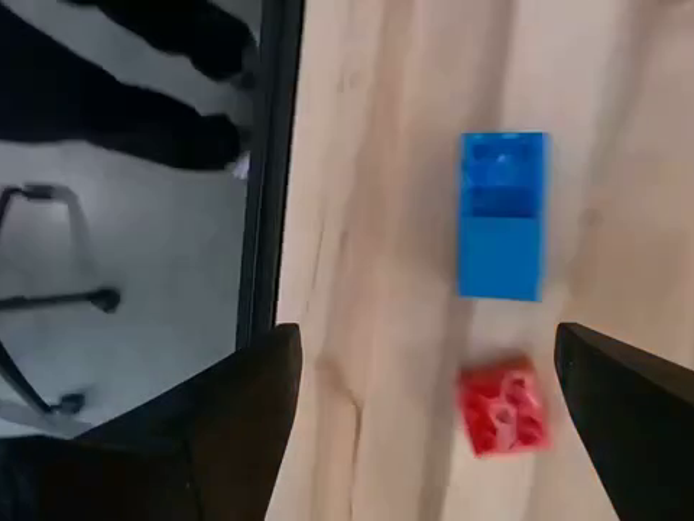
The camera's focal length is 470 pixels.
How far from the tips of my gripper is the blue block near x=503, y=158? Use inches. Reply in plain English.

Distance from the fingertips to the blue block near x=503, y=158: 3.7 inches.

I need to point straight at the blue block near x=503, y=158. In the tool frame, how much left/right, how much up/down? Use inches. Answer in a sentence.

It's 1.3 inches right and 1.2 inches up in the gripper's frame.

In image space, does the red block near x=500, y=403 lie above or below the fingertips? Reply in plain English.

The red block near x=500, y=403 appears below the fingertips in the frame.

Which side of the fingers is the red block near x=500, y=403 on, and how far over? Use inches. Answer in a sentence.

The off-center distance of the red block near x=500, y=403 from the gripper centerline is 1.4 inches right.

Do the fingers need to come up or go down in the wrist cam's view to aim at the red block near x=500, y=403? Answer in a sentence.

To be aimed dead at the red block near x=500, y=403, I should move in my camera view down.

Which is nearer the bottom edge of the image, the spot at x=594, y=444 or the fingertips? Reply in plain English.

The spot at x=594, y=444 is closer to the bottom edge than the fingertips.

